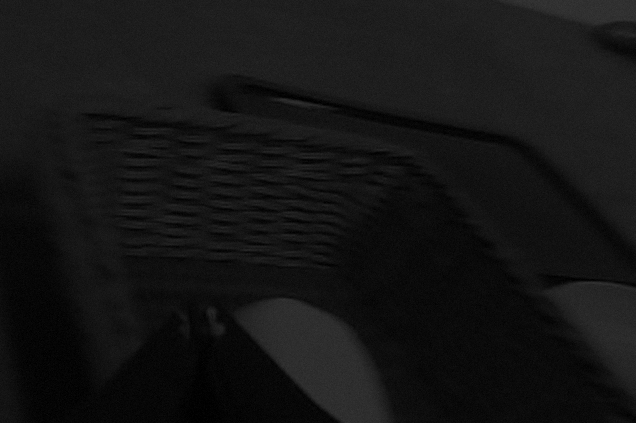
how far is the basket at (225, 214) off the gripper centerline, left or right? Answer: 10 mm right
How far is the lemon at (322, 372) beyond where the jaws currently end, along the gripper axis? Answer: 85 mm
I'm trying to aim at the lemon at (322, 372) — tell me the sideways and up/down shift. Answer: 33 mm right, 67 mm down
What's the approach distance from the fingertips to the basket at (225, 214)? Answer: 209 mm
